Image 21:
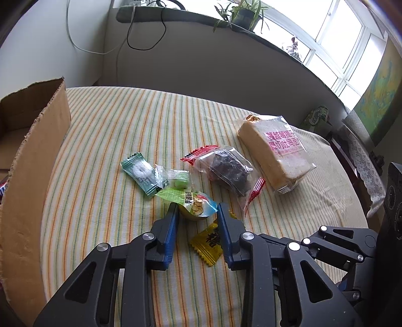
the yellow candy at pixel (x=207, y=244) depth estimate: 11 cm
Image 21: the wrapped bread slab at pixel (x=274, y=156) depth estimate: 17 cm
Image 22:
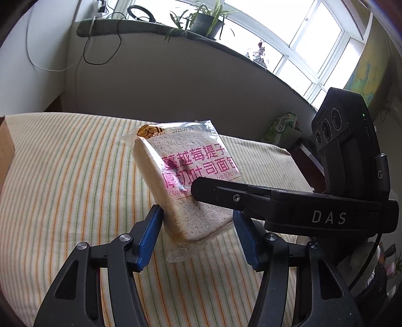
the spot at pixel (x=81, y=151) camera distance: 17 cm
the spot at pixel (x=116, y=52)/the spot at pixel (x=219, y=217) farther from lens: the spot at pixel (x=116, y=52)
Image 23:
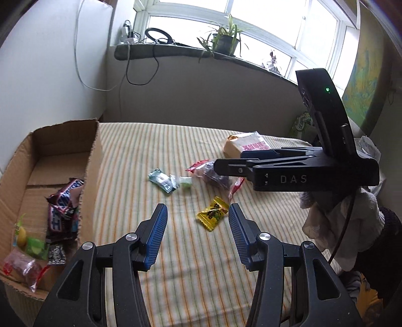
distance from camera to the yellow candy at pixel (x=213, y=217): 19 cm
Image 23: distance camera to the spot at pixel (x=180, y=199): 21 cm
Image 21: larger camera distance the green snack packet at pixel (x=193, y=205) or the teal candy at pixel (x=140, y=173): the teal candy
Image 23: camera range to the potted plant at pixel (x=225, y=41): 51 cm
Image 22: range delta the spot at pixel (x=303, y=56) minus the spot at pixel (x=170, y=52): 63 cm
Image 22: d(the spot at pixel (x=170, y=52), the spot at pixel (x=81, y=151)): 48 cm
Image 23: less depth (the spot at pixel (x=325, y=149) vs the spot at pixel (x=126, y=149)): the spot at pixel (x=325, y=149)
